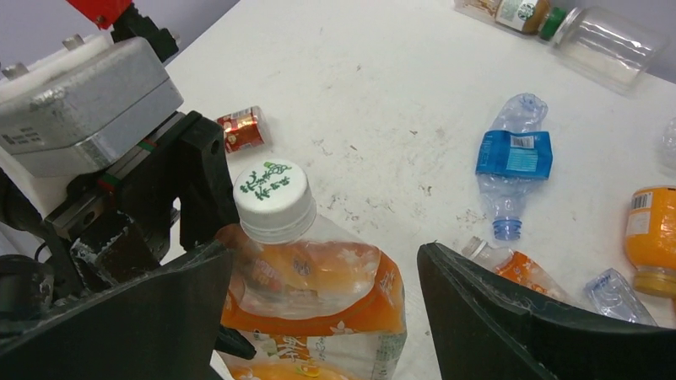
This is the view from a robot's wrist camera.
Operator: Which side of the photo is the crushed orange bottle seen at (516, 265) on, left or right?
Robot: right
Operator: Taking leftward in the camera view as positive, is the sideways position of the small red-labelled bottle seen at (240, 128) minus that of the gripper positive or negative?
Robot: positive
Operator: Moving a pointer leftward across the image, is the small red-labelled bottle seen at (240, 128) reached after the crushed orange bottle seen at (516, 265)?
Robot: yes
